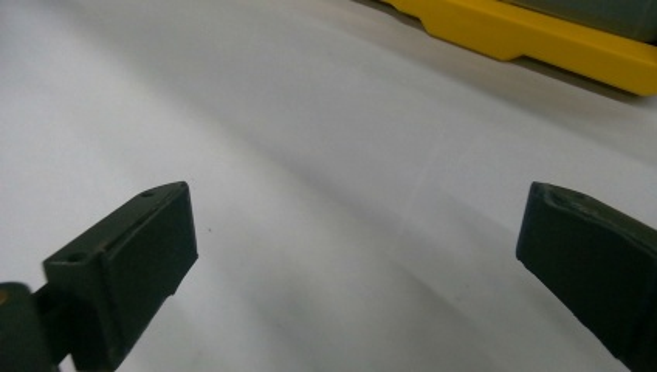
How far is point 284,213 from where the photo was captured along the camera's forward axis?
0.141 meters

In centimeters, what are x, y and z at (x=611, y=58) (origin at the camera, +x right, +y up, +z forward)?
(13.4, 6.1, 15.7)

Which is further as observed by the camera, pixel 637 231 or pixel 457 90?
pixel 457 90

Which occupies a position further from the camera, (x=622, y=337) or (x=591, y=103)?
(x=591, y=103)

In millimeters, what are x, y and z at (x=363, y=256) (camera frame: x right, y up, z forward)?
(14, -27, 129)

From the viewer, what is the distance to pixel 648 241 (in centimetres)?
6.2

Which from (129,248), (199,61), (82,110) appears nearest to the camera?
(129,248)

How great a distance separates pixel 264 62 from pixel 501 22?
0.133 meters

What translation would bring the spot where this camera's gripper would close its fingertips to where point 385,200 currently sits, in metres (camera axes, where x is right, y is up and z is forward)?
(0.016, 0.002, 0.031)

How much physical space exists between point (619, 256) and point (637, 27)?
152mm

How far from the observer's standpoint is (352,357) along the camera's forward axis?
0.109 m

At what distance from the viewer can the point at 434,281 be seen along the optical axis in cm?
12.3

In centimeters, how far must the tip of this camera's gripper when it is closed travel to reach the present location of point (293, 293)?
3.8

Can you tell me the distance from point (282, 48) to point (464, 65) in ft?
0.358

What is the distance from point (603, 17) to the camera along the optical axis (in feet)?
0.526

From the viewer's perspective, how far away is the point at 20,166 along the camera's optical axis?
157 millimetres

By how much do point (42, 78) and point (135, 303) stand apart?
0.670 ft

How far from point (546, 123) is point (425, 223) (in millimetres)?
89

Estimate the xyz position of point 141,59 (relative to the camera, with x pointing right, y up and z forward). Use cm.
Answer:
(-11.4, 7.8, 20.6)

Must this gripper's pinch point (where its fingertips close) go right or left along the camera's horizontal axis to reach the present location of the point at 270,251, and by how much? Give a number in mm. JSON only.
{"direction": "left", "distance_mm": 31}

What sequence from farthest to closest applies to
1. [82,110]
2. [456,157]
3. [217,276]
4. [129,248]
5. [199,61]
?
1. [199,61]
2. [82,110]
3. [456,157]
4. [217,276]
5. [129,248]

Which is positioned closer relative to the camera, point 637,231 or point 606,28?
point 637,231

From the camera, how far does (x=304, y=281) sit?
12.4cm

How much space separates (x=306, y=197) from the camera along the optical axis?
14.5cm

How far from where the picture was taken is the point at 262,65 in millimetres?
200

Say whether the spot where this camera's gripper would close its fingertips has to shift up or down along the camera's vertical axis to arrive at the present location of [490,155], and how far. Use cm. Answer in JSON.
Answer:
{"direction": "up", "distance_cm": 2.3}

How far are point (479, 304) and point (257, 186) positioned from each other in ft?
0.325
